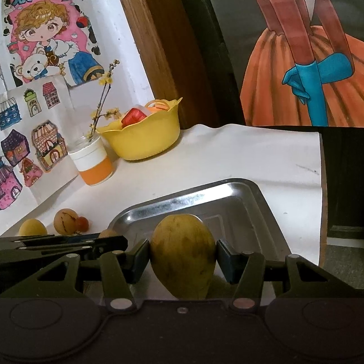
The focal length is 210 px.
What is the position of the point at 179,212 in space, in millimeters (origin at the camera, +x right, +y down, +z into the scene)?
(-3, 40, 274)

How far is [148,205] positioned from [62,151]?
28.6 centimetres

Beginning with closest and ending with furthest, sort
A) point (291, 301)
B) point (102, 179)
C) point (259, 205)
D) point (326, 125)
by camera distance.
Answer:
point (291, 301) → point (259, 205) → point (102, 179) → point (326, 125)

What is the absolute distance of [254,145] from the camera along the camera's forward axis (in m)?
0.388

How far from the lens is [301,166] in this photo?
0.284m

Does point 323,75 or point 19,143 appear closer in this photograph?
point 19,143

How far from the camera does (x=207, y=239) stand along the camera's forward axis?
0.132 meters

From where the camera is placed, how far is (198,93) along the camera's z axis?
63.0 cm

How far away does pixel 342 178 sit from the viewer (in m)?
0.629

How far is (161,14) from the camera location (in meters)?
0.458

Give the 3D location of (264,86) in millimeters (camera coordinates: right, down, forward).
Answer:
(272, -321, 606)

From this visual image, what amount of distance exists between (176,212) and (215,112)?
0.557 m

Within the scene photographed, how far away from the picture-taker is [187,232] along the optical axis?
13.0 centimetres

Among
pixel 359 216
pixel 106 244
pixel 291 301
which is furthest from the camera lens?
pixel 359 216

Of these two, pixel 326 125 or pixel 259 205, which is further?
pixel 326 125

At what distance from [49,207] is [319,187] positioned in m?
0.505

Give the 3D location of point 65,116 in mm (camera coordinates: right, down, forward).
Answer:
(-276, -158, 424)

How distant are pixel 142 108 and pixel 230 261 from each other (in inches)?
15.21

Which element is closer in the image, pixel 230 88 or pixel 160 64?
pixel 160 64

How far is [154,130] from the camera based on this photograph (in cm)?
42.6

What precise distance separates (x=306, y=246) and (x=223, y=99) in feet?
2.128

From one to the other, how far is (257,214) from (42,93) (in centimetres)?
48.8

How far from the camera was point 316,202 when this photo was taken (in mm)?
197
